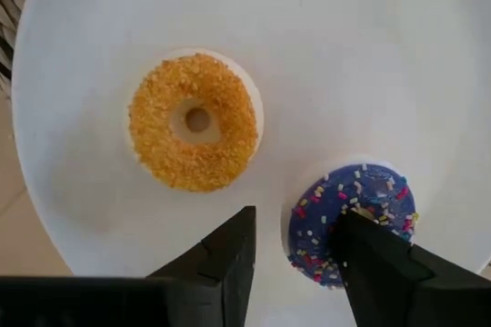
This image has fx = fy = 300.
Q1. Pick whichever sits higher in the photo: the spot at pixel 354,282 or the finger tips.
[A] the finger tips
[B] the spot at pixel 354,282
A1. [A] the finger tips

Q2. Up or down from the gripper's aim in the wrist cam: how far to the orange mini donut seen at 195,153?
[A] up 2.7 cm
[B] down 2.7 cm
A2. [A] up 2.7 cm

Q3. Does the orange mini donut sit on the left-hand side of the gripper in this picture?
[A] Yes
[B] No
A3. [A] Yes

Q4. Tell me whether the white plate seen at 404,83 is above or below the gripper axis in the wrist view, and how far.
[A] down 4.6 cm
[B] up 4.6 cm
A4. [B] up 4.6 cm

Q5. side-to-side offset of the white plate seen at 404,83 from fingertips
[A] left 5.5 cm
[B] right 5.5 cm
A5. [B] right 5.5 cm

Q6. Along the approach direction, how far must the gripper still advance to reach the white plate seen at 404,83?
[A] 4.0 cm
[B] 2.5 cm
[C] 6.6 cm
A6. [A] 4.0 cm

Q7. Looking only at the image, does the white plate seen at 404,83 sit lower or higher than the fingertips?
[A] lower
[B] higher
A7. [B] higher

